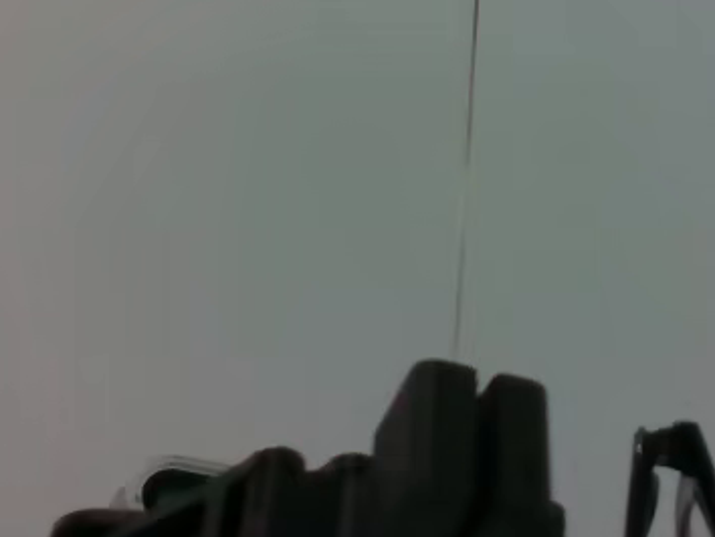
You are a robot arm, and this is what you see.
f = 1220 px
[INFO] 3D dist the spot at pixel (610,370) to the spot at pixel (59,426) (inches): 11.5
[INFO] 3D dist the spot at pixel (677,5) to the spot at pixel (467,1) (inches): 4.6
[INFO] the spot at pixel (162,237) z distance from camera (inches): 26.4
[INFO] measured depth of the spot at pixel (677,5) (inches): 26.2
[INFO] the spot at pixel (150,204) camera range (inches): 26.4
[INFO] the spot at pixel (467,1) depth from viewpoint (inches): 26.2
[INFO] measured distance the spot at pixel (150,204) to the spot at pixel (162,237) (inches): 0.7
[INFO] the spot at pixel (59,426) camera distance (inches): 26.1
